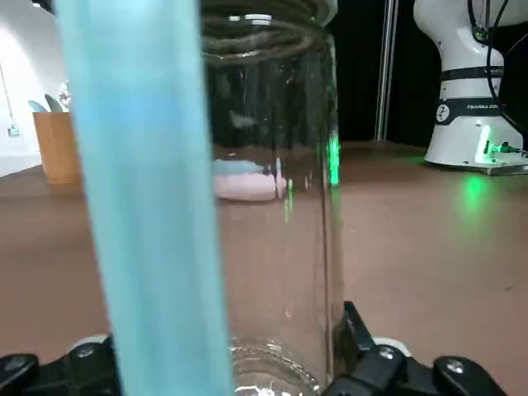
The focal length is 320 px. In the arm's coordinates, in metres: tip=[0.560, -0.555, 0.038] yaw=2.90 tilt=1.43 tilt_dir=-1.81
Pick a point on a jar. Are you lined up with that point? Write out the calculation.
Jar: at (272, 206)
Going straight down, the gripper lands at: (251, 372)
Error right in the picture ~ 0.013 m
Error up in the picture ~ -0.033 m (measured in the arm's xy plane; from this camera angle, the point appears above the landing spot)
Picture right, in the arm's axes = (cos(yaw), sin(yaw)) = (cos(2.90), sin(2.90)) = (-0.971, 0.239)
Picture up, in the arm's axes = (-sin(yaw), cos(yaw)) = (-0.239, -0.971)
Move = error right * picture right + error up * picture up = 0.013 * (-0.971, 0.239) + (-0.033) * (-0.239, -0.971) = (-0.005, 0.035) m
Goal = tip + move = (0.560, -0.555) + (-0.005, 0.035) = (0.555, -0.520) m
Length of the move = sqrt((-0.005)**2 + 0.035**2) = 0.035 m
Lined up (within 0.02 m)? 0.035 >= 0.02, so no
